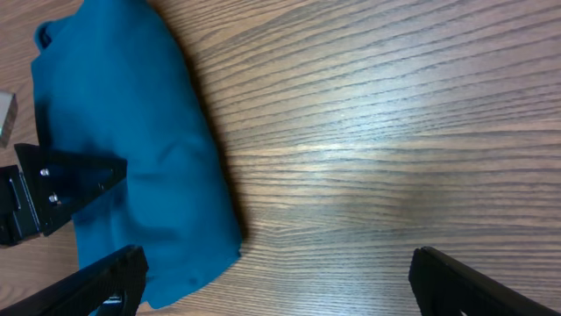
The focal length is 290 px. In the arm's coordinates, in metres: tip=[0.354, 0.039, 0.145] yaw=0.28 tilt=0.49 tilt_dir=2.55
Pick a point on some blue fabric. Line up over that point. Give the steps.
Blue fabric: at (117, 110)
Going straight down, the gripper lands at: (339, 188)
Offset right in the picture: about -0.193 m
Offset up in the picture: about 0.067 m
Picture right, in the arm's axes = (cos(yaw), sin(yaw)) = (cos(0.28), sin(0.28)) = (0.961, 0.276)
Picture up, in the arm's axes = (-sin(yaw), cos(yaw)) = (-0.276, 0.961)
Move = offset right * picture right + offset up * picture up = -0.193 * (0.961, 0.276) + 0.067 * (-0.276, 0.961) = (-0.204, 0.011) m
Target = tip + move = (0.354, 0.039) + (-0.204, 0.011) = (0.150, 0.050) m
Length of the move = sqrt((-0.204)^2 + 0.011^2) = 0.204 m
Lined up to begin with (within 0.02 m)? 0.204 >= 0.02, so no
